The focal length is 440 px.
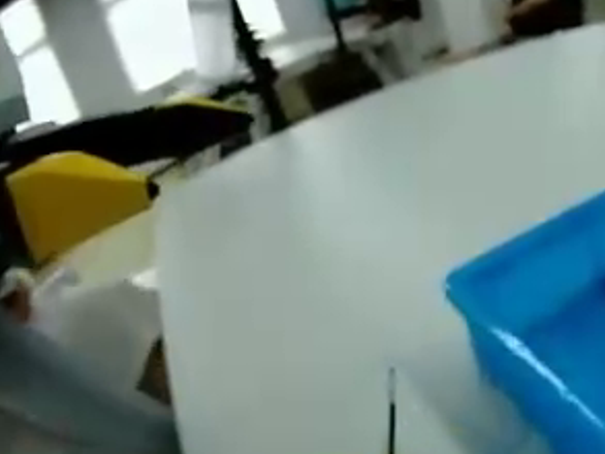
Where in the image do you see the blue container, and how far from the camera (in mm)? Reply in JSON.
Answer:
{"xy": [546, 407], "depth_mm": 131}

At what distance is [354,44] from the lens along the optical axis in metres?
2.014

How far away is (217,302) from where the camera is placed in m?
0.347

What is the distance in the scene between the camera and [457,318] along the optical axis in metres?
0.234

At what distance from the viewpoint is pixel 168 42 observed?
3.588 meters

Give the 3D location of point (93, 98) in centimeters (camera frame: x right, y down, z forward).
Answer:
(-194.6, -117.1, 357.2)

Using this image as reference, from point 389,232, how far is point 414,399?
0.166 metres

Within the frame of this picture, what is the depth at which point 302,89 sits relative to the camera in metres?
2.608

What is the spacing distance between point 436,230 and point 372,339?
11.4cm

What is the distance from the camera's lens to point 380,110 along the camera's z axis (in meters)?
0.662

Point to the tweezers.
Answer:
[389,438]

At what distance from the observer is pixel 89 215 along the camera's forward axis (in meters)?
0.115

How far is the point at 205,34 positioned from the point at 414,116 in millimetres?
514

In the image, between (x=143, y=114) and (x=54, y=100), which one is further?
(x=54, y=100)

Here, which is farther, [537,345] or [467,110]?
[467,110]

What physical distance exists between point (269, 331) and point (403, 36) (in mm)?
2271

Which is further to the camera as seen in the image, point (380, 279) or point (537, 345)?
point (380, 279)

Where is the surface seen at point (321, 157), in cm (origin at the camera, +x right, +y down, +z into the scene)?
(2.2, -8.8, 55.8)

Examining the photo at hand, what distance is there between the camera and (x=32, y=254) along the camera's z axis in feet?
0.393
